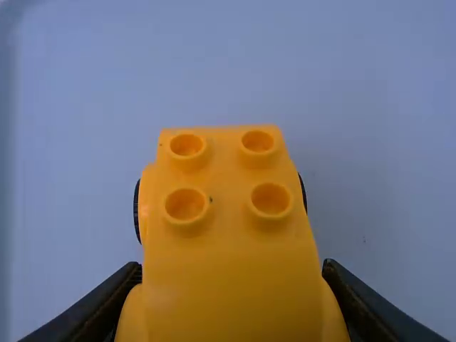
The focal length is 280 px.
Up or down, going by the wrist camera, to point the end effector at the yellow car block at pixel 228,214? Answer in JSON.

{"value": "up"}

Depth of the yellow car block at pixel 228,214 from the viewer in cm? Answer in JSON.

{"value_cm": 6.3}

